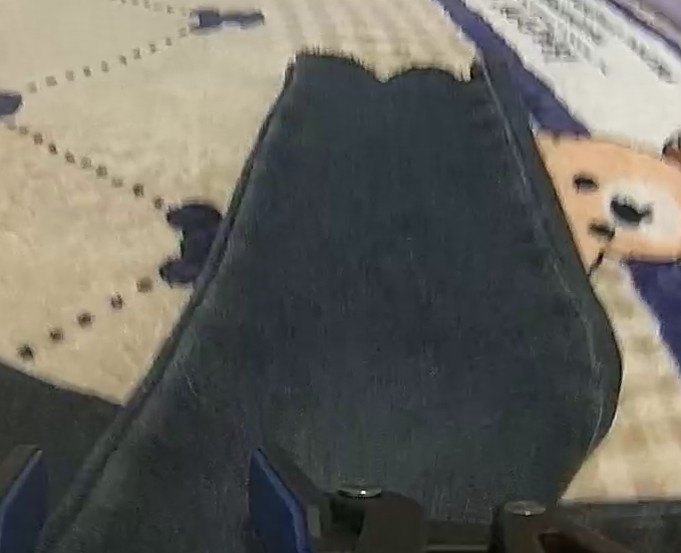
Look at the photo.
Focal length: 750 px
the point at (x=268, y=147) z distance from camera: 36cm
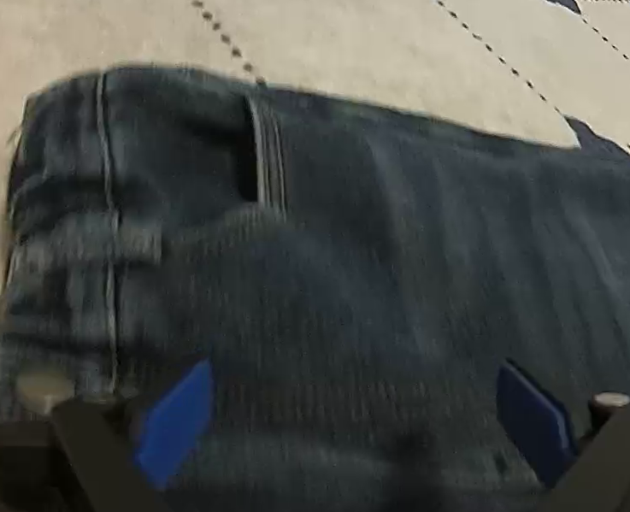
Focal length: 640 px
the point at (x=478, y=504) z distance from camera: 17cm
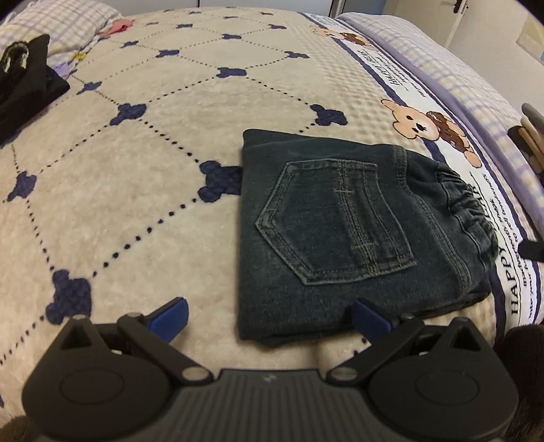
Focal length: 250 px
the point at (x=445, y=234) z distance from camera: 18cm
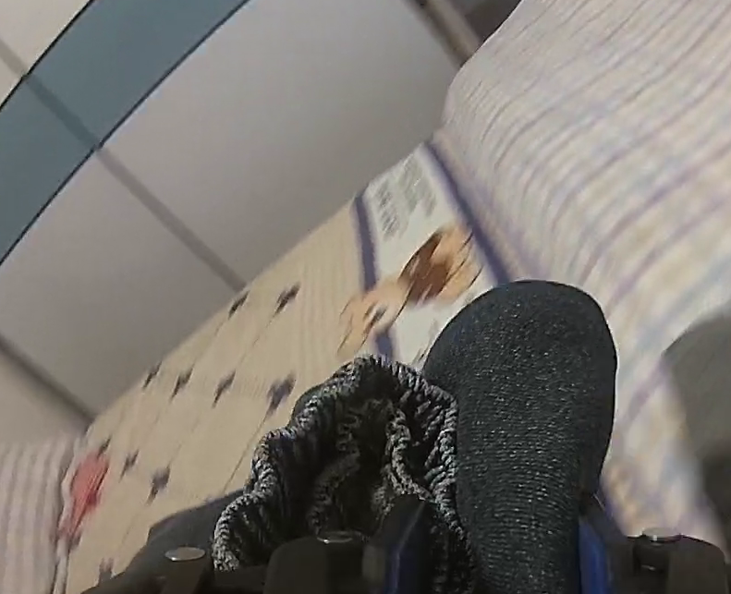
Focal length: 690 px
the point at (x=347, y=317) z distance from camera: 104cm
